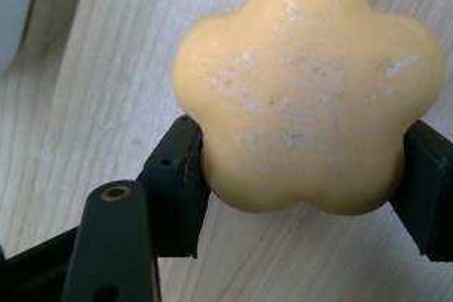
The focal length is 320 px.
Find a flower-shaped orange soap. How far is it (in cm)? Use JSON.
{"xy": [308, 75], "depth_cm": 7.0}
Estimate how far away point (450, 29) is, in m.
0.100
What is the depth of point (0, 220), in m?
0.129
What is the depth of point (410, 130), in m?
0.084
